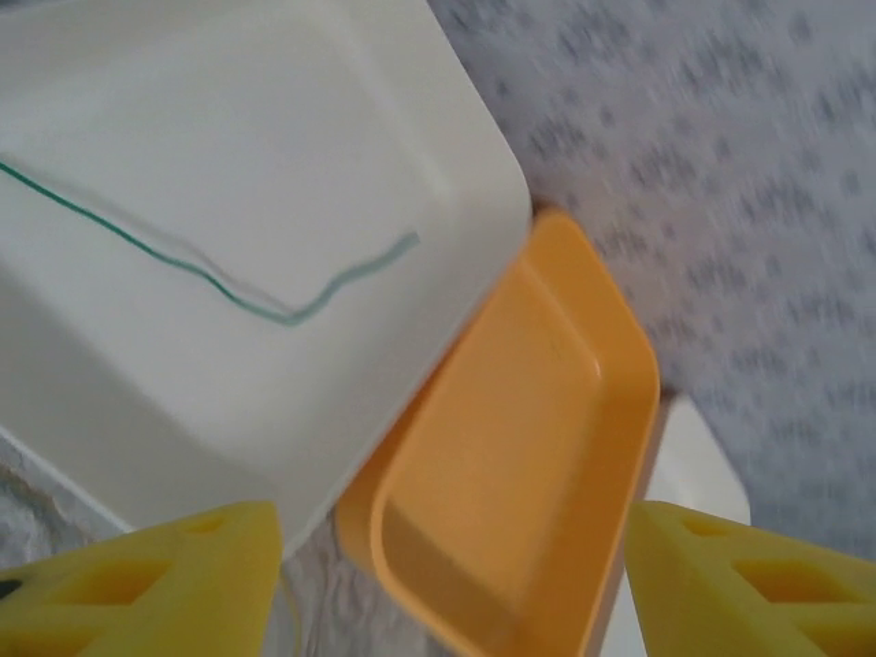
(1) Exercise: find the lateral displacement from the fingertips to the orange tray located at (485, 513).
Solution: Something like 0.030 meters right.
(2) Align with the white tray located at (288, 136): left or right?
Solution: Left, as far as I can tell.
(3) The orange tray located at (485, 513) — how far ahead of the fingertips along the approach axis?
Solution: 0.278 meters more.
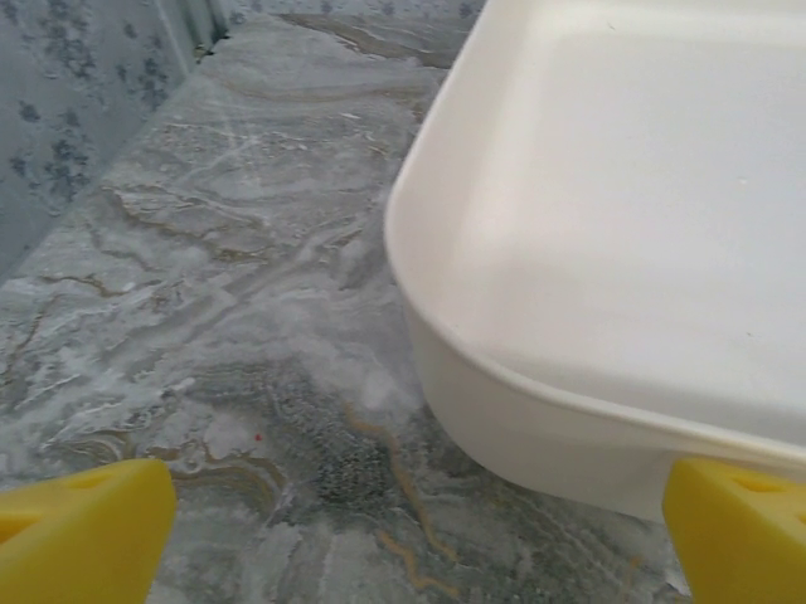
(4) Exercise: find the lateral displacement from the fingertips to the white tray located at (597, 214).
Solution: Something like 0.083 meters right.
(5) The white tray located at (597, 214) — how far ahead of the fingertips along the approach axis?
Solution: 0.152 meters more.
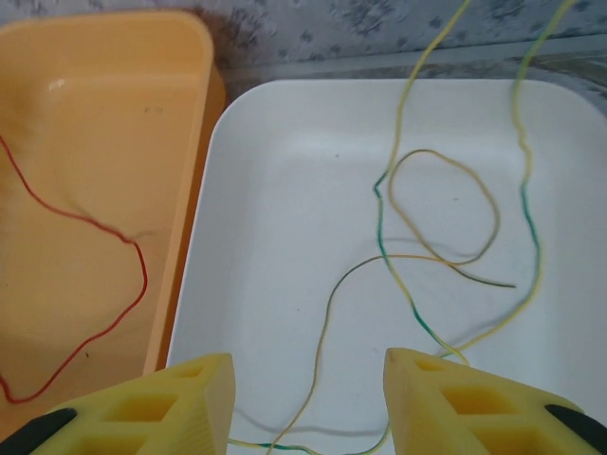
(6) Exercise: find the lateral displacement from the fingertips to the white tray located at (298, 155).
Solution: Something like 0.006 meters left.
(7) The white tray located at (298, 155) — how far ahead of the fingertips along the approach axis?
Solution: 0.253 meters more.
